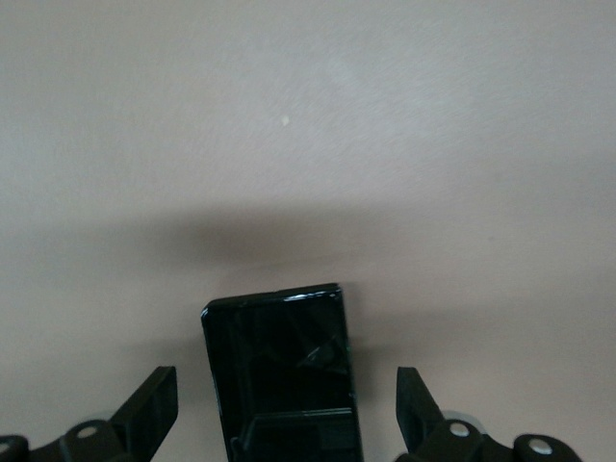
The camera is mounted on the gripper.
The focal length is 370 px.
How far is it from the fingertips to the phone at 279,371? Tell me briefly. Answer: Measured from the fingertips, the phone at 279,371 is 2.7 cm away.
